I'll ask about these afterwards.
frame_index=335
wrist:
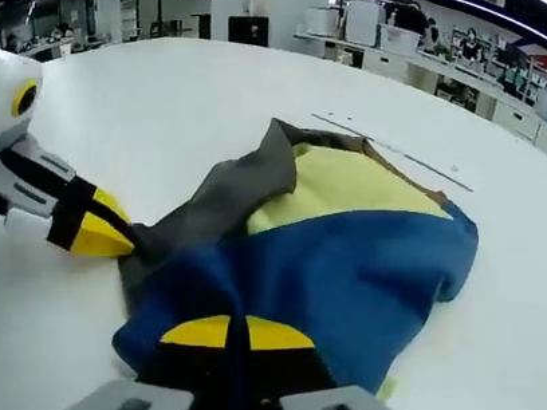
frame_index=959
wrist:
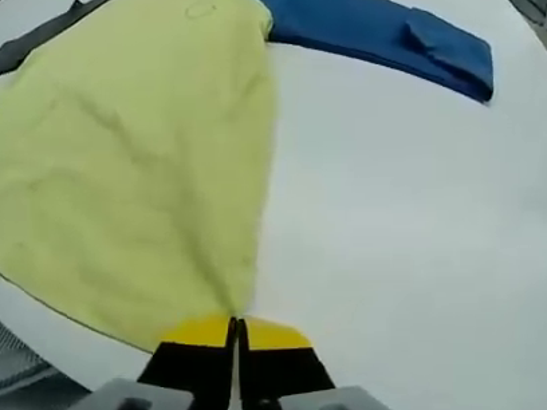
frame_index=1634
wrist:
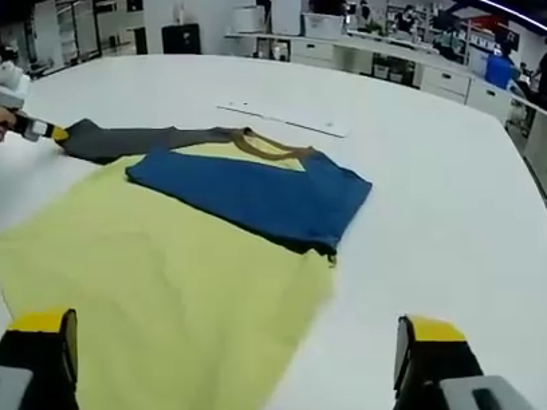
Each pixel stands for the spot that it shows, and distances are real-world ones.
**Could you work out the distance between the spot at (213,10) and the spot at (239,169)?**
2.82 meters

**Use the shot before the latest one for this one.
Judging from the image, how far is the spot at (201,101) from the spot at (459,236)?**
0.18 meters

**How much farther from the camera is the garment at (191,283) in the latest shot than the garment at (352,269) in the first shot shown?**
0.08 meters

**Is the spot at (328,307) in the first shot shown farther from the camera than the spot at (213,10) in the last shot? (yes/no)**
no

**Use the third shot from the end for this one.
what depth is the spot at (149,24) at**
4.59 meters

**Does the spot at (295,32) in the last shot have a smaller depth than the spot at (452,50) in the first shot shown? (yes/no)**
yes

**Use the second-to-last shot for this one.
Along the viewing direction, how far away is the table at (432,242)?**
0.14 meters

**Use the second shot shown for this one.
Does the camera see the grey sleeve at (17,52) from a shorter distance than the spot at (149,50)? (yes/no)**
no

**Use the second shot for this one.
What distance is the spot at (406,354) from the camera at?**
0.12 meters

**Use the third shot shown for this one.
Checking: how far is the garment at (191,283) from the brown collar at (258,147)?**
0.26 meters

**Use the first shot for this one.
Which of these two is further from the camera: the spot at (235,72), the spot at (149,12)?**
the spot at (149,12)

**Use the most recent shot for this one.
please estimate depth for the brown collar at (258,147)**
0.44 meters

